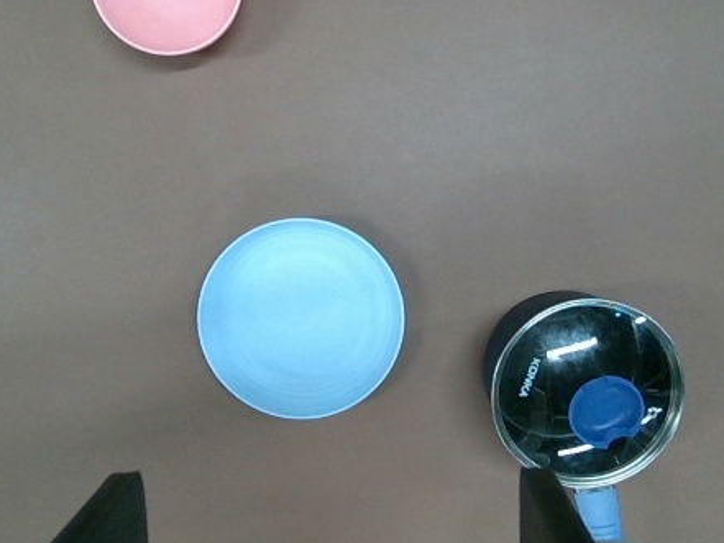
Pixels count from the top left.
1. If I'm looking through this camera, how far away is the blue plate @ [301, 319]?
25.0in
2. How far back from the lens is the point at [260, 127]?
24.2in
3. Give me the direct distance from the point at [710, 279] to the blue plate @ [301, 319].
16.1in
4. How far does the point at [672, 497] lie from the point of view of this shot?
25.7in
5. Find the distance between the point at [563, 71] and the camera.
23.6in
